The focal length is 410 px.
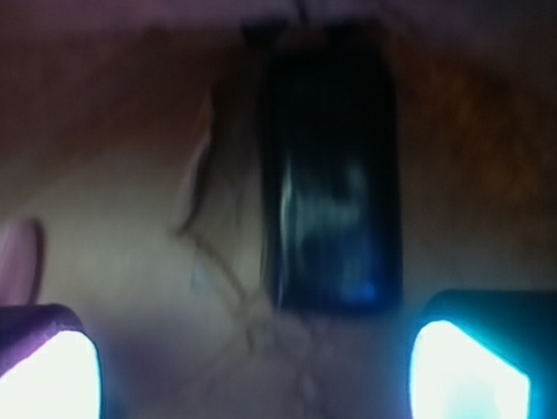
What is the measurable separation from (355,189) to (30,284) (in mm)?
86

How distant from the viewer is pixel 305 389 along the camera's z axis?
0.354 ft

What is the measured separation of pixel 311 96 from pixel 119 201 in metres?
0.064

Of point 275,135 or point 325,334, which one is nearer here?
point 275,135

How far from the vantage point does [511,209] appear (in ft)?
0.349

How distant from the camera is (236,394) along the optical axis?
0.106m

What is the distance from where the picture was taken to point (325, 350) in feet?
0.359

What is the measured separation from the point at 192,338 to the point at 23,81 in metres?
0.083

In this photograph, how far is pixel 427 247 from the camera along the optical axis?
113mm

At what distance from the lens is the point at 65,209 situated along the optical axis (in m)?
0.107

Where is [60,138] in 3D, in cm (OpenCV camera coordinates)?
(-6.0, -2.0, 10.7)

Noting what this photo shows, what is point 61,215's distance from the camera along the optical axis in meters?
0.107

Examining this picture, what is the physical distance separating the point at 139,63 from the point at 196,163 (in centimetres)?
3.8

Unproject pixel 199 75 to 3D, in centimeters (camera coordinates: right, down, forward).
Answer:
(-2.2, -3.8, 11.4)

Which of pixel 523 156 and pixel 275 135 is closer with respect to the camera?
pixel 275 135

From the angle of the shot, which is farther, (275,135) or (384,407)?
(384,407)

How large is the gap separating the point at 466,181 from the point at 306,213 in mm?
57

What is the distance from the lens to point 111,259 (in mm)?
107

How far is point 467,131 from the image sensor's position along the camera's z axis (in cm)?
10.7

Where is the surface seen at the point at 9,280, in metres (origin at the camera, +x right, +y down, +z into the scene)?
(-0.067, 0.018, 0.096)

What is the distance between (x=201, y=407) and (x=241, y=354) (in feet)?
0.055
